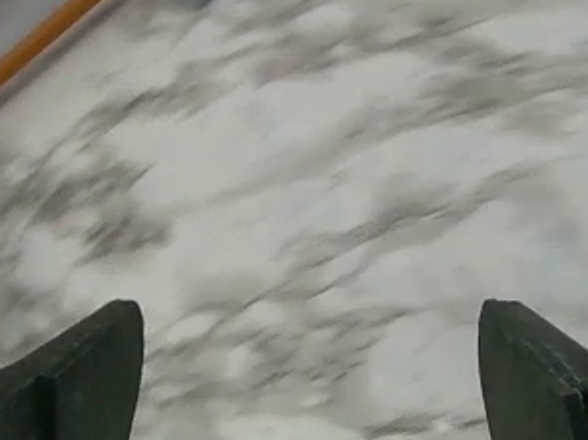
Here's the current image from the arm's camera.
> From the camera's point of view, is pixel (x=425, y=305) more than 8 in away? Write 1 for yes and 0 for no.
1
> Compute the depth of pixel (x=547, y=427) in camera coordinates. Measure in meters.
approximately 0.100 m
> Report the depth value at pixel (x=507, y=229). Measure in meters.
approximately 0.322 m
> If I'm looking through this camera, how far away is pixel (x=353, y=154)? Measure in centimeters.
approximately 38.2 cm
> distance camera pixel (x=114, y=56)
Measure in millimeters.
approximately 528 mm
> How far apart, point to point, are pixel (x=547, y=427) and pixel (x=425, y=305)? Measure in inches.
approximately 9.1 in
